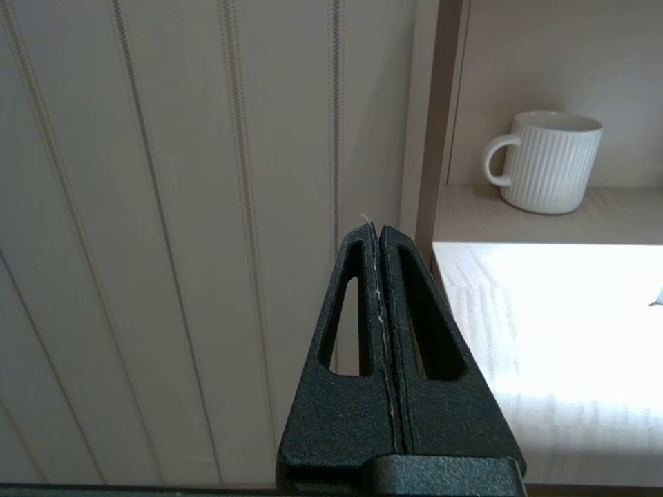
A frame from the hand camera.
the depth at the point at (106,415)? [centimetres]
72.3
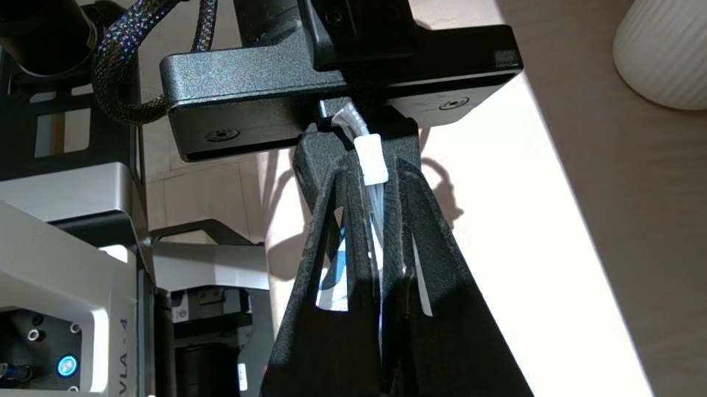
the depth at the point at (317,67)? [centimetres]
14.4
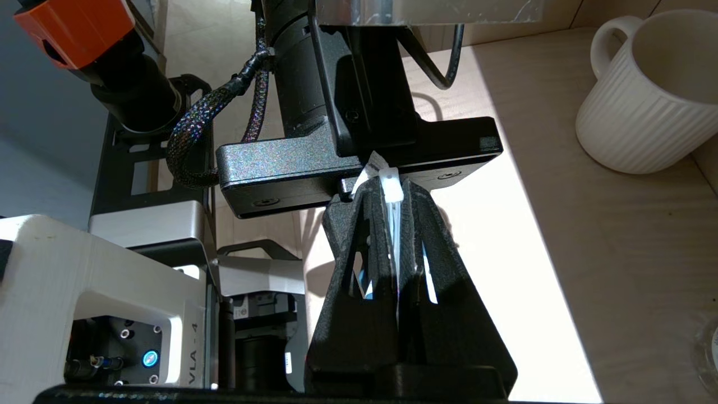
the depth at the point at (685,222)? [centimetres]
29.4
